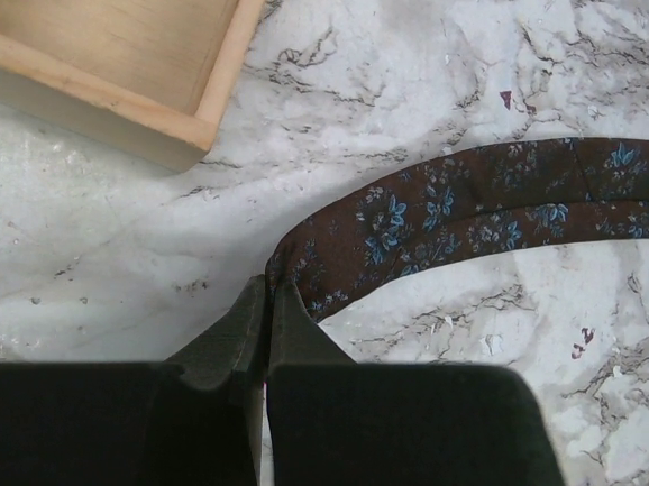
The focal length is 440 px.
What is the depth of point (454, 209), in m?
0.199
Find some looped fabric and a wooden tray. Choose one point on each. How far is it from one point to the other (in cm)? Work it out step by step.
Looped fabric: pixel (493, 199), depth ~ 20.7 cm
Wooden tray: pixel (121, 49), depth ~ 14.9 cm
Offset in the image plane ~ 16.0 cm
Depth offset = 20.7 - 14.9 = 5.8 cm
Total distance = sqrt(offset in the image plane**2 + depth offset**2) = sqrt(16.0**2 + 5.8**2) = 17.0 cm
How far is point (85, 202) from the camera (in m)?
0.149
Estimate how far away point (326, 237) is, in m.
0.168
